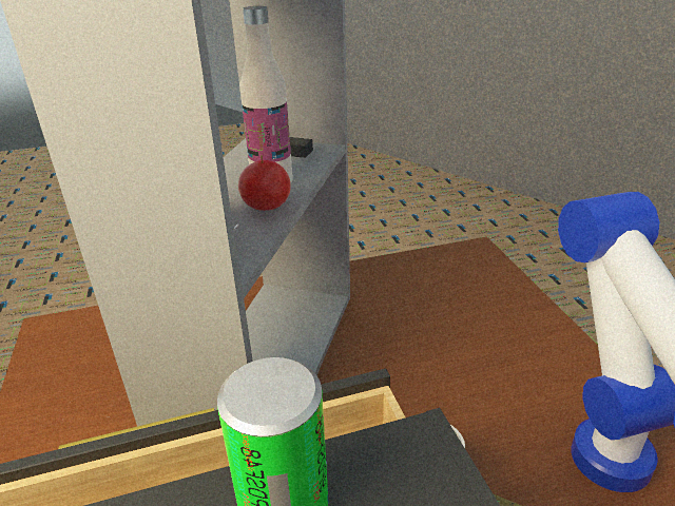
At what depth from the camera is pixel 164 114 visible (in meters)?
0.48

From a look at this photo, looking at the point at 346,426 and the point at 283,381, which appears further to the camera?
the point at 346,426

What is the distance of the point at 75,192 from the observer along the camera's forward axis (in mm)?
550

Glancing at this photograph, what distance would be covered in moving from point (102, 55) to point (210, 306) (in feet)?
0.85

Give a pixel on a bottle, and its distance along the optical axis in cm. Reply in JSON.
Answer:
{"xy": [264, 95], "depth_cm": 70.6}

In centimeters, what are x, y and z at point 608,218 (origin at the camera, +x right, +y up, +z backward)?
(31.8, 4.0, -65.1)

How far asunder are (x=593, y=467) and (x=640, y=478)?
55mm

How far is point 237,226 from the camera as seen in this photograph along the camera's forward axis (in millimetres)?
686

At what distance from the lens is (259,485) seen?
34.9 cm

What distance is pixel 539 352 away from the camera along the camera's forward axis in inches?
37.38

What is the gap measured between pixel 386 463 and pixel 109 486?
0.830 feet

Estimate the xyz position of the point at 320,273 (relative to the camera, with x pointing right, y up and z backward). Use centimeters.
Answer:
(-3.3, -4.0, -106.6)

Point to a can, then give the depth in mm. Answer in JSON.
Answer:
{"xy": [274, 433], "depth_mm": 324}

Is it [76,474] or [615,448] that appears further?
[615,448]

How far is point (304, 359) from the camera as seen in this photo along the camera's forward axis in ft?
3.05

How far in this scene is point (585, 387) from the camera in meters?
0.72

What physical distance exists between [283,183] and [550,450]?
0.53m

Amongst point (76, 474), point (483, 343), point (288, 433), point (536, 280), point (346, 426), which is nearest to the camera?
point (288, 433)

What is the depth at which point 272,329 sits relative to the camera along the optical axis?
1.00m
